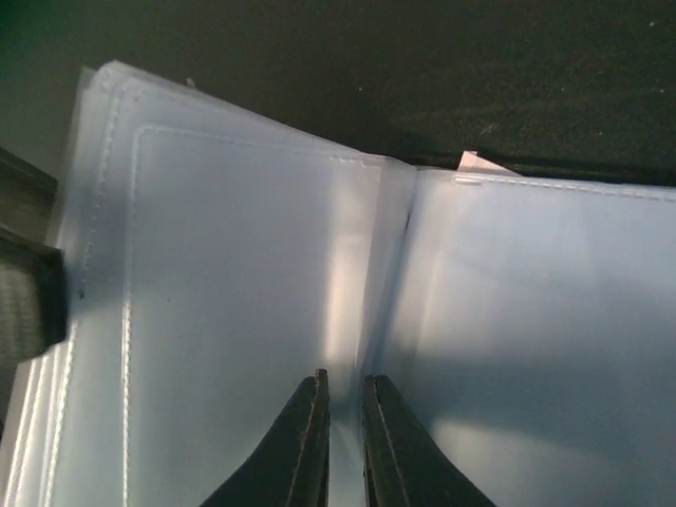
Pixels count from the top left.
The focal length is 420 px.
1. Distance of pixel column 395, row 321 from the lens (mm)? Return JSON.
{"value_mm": 88}
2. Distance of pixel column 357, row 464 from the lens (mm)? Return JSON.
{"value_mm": 91}
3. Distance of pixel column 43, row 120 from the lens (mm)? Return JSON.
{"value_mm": 200}
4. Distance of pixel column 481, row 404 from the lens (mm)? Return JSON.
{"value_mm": 79}
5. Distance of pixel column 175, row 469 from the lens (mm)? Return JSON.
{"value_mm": 118}
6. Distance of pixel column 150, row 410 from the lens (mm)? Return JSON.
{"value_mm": 124}
